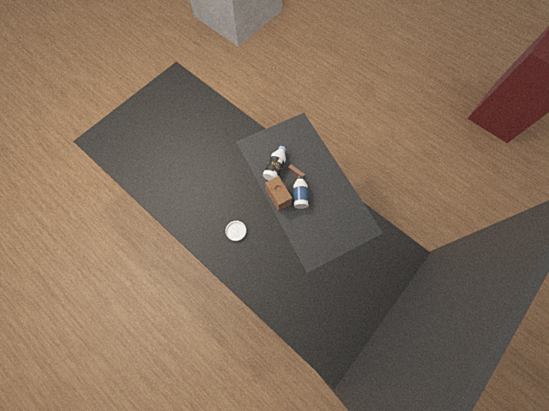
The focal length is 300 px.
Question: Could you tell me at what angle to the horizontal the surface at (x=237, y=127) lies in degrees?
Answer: 0

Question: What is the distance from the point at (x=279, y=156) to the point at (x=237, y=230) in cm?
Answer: 33

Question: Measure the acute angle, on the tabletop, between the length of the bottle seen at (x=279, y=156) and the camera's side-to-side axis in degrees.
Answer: 68

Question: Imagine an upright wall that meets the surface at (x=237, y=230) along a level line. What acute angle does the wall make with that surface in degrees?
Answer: 90

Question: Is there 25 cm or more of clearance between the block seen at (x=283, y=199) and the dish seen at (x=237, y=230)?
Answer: No

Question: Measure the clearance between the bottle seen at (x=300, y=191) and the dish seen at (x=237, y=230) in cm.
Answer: 20

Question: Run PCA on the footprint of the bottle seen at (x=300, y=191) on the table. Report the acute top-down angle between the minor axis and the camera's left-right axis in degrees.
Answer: 1

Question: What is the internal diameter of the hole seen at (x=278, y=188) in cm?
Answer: 3

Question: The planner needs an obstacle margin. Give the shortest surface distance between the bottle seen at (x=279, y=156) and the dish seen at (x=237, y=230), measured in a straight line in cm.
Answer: 20

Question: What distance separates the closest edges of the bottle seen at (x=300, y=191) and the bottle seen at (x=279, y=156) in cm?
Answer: 7

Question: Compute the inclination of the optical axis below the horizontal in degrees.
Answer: 70

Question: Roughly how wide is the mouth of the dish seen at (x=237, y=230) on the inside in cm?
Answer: 7

